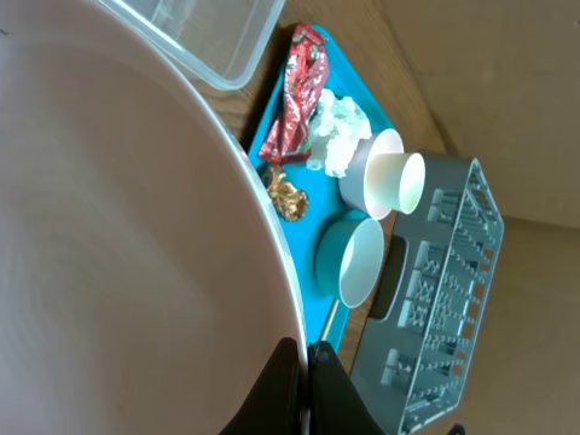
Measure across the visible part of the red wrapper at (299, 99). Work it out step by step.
True span: about 12.9 cm
Endpoints: (282, 163), (319, 33)
Apparent span = sqrt((319 - 282)^2 + (163 - 33)^2) = 135 px
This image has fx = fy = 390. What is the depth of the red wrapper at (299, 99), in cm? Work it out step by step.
Depth = focal length * true span / apparent span = 390 * 12.9 / 135 = 37.3 cm
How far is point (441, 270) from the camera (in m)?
0.647
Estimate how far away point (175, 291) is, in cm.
12.3
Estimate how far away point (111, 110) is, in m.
0.109
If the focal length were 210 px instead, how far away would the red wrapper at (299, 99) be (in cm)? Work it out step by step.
Depth = focal length * true span / apparent span = 210 * 12.9 / 135 = 20.1 cm
